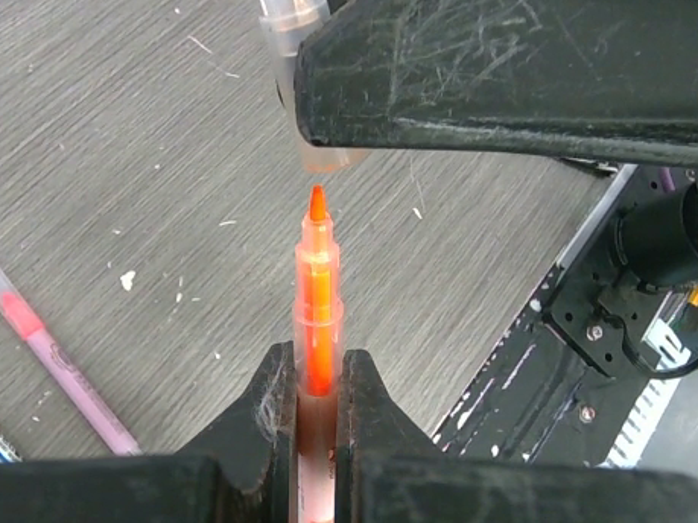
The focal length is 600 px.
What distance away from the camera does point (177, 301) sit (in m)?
0.321

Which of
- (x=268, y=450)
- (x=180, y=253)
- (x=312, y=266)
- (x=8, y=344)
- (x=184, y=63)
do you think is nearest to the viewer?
(x=268, y=450)

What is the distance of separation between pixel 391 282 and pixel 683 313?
244 millimetres

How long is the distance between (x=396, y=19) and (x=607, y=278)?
397 mm

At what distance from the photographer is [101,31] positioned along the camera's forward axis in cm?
34.3

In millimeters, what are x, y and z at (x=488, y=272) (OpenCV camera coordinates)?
(92, 8, 401)

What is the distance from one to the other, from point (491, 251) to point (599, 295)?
0.083m

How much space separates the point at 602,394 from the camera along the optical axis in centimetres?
40.7

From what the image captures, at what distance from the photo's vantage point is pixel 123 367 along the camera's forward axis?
0.992 feet

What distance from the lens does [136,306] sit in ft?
1.024

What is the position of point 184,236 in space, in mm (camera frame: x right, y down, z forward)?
(-92, -14, 332)

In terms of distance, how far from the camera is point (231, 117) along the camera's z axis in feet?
1.182

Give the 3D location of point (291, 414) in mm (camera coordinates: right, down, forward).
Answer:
(-10, 26, 98)

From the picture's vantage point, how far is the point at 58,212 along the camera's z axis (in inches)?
12.18

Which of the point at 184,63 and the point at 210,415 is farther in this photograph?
the point at 184,63

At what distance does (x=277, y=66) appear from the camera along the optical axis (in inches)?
3.30

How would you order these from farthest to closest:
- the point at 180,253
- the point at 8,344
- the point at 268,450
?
the point at 180,253 → the point at 8,344 → the point at 268,450

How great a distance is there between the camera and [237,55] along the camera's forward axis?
37.2 centimetres

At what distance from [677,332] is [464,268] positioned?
18.5 cm

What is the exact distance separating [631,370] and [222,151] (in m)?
0.314

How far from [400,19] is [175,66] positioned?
31.3 centimetres

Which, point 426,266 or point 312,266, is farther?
point 426,266

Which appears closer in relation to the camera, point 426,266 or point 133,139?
point 133,139
